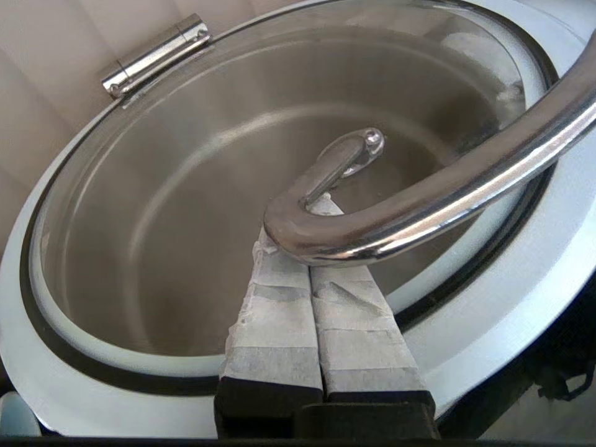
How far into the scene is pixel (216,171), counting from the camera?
~38.2 centimeters

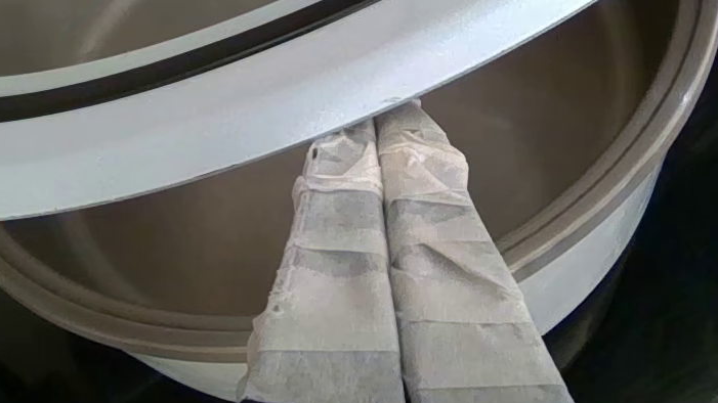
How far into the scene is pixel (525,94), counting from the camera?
~31.7 centimeters

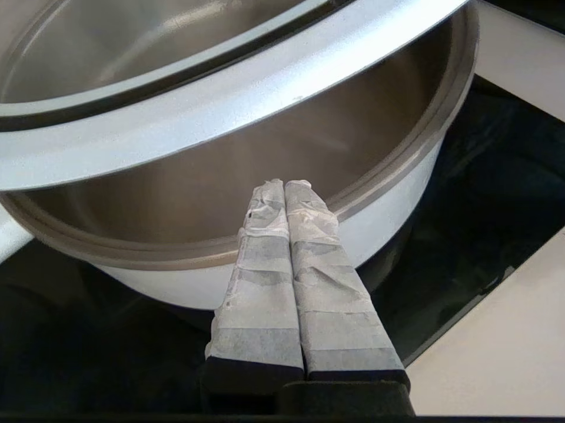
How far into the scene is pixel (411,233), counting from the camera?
~28.5 centimeters

